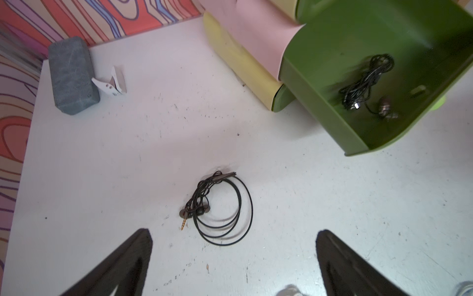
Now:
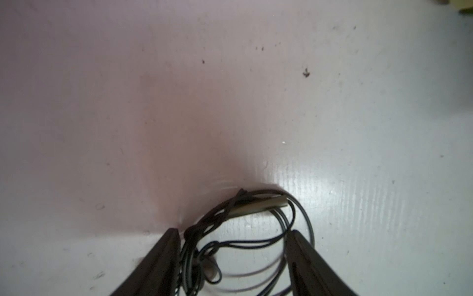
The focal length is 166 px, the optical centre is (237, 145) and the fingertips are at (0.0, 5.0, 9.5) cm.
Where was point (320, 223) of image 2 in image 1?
[257, 189]
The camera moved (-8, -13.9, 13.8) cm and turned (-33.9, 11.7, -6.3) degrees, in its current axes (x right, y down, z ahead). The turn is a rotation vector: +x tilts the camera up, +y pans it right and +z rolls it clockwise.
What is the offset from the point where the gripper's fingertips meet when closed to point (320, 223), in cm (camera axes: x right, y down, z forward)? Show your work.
In image 1: (257, 189)
Lens distortion: small
Without the rotation = (257, 189) rotated by (33.9, -11.7, 6.3) degrees = (223, 88)
Disparity in y = 88 − 223 = -135 px
Pixels from centre = 88 − 145 = -57 px
Depth = (focal length × move down − pixels from centre × move ahead) ÷ disparity = (166 × (-13.9) − (-57) × 13.8) ÷ (-135) = (-2307.4 − (-786.6)) ÷ (-135) = -1520.8 ÷ (-135) = 11.3 cm
Right of the camera ≈ 5.7 cm
Down from the camera ≈ 5.0 cm
Offset = (right, down, depth) − fingertips = (5.7, 5.0, 11.3) − (0.0, 5.0, 9.5) = (5.7, 0.0, 1.8) cm
Between the fingers? no
